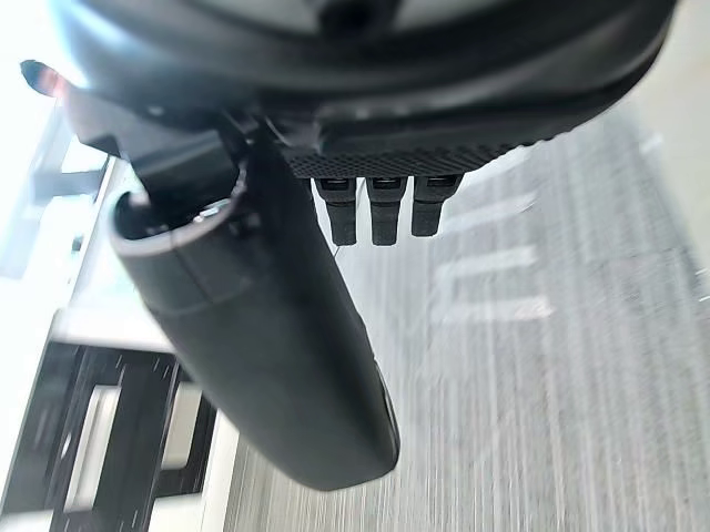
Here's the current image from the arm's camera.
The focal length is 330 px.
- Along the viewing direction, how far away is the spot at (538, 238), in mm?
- It's 723 mm away.
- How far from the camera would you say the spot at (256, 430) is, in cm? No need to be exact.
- It's about 7 cm away.
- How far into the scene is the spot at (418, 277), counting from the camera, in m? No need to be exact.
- 0.96 m, roughly.
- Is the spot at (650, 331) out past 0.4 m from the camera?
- Yep.
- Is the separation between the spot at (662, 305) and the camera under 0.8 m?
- Yep.
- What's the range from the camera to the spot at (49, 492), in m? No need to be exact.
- Approximately 0.90 m.
